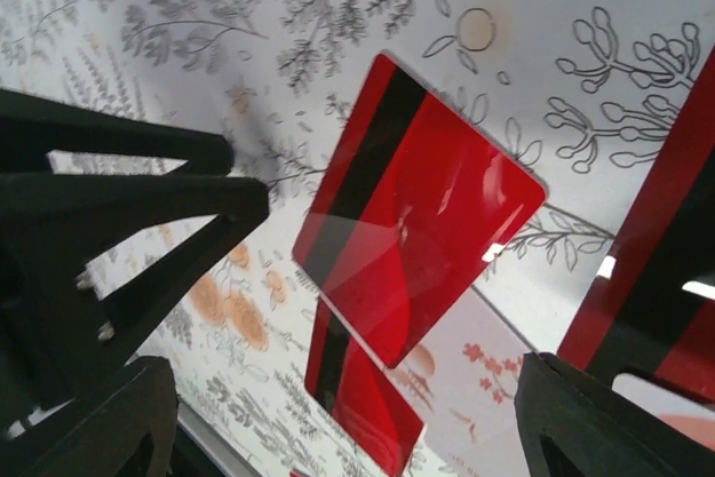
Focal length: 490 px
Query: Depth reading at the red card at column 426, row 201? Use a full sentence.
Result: The red card at column 426, row 201 has a depth from the camera of 128 millimetres.
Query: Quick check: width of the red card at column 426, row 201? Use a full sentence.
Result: Measured across, the red card at column 426, row 201 comes to 54 millimetres.
